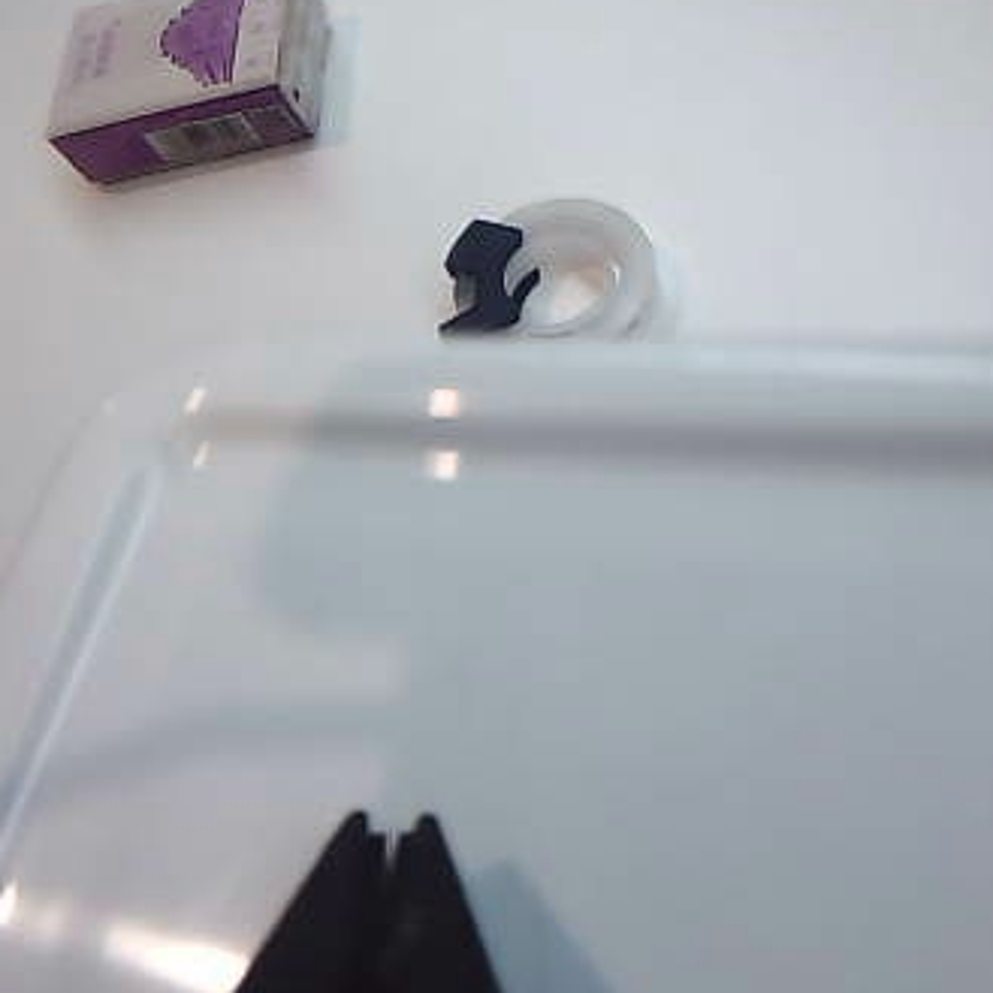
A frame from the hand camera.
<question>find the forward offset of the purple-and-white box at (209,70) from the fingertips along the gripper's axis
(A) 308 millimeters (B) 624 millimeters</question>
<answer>A</answer>
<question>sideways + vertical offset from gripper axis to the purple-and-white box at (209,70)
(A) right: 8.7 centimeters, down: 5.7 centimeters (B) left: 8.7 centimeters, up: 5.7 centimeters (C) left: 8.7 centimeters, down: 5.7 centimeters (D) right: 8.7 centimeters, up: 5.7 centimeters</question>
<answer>C</answer>
